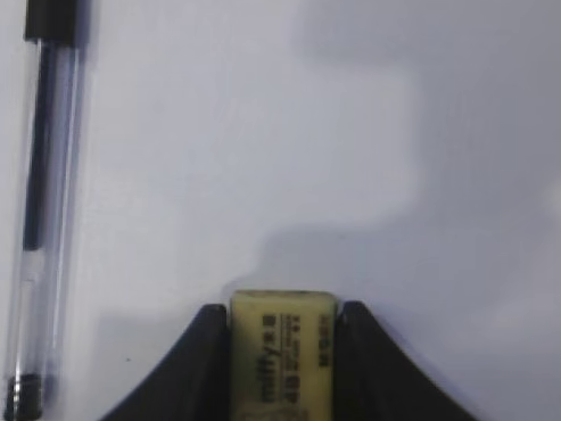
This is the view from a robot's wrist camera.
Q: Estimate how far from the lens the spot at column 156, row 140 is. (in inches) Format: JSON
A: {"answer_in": 5.1}
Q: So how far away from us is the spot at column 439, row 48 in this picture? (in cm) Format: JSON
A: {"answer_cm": 12.4}
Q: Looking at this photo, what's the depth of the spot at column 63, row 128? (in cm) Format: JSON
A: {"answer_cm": 13.0}
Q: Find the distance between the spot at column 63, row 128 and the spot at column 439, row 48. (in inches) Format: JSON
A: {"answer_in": 3.4}
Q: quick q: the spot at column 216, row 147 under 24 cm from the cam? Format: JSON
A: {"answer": true}
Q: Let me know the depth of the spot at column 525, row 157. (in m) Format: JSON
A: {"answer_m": 0.122}
